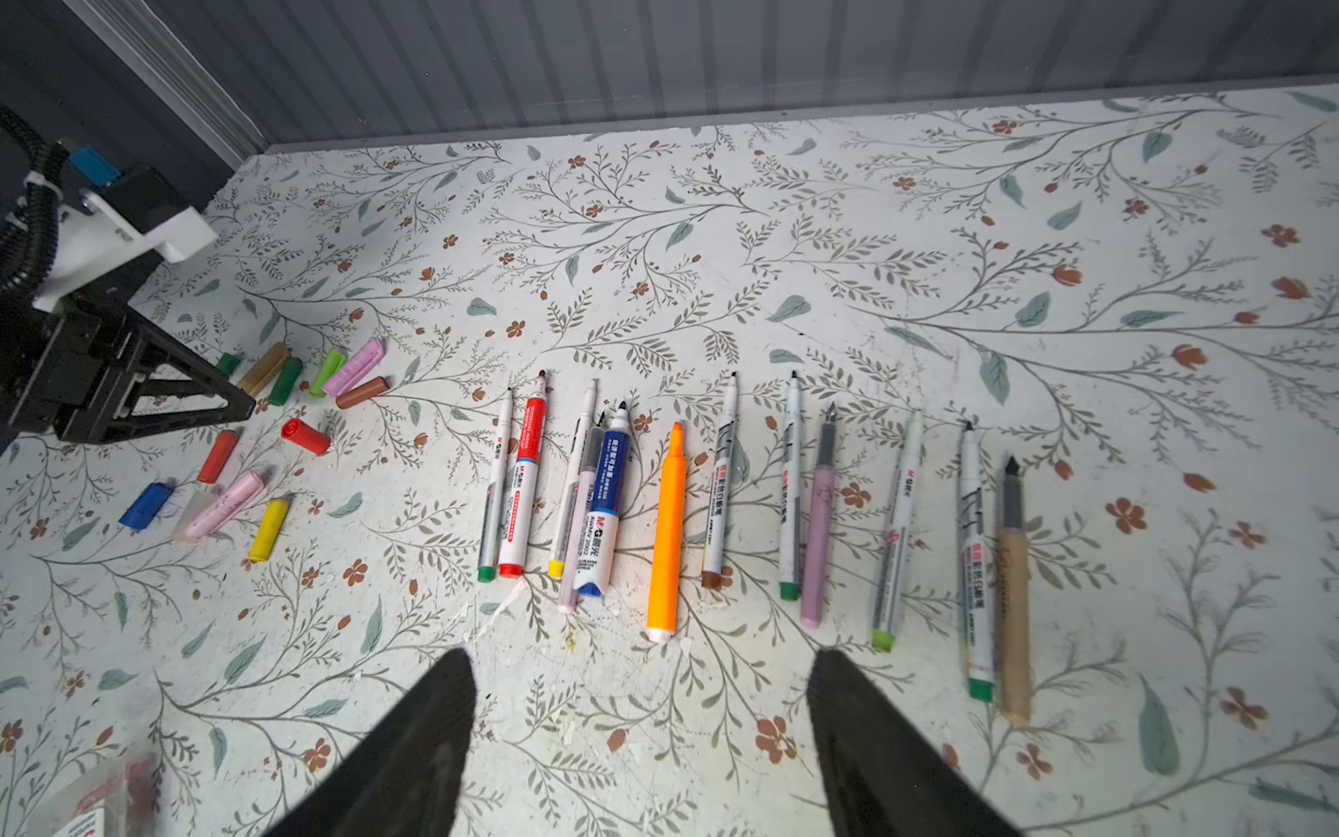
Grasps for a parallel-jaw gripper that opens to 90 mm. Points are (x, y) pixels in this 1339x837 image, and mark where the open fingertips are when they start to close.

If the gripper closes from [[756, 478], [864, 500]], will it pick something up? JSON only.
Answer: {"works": true}

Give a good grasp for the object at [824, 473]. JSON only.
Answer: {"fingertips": [[764, 481], [852, 492]]}

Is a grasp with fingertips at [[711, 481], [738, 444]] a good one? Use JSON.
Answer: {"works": false, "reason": "too_narrow"}

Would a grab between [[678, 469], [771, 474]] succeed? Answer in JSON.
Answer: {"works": false, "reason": "blocked"}

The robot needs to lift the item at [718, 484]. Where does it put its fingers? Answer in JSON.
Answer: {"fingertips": [[702, 483], [743, 485]]}

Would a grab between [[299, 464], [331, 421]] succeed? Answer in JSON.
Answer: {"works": true}

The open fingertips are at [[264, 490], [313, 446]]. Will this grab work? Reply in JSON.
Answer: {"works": false, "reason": "finger_hits_object"}

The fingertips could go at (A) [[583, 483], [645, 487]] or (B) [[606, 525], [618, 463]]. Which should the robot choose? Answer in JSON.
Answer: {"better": "A", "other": "too_narrow"}

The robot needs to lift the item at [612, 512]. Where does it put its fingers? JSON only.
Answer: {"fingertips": [[584, 491], [642, 496]]}

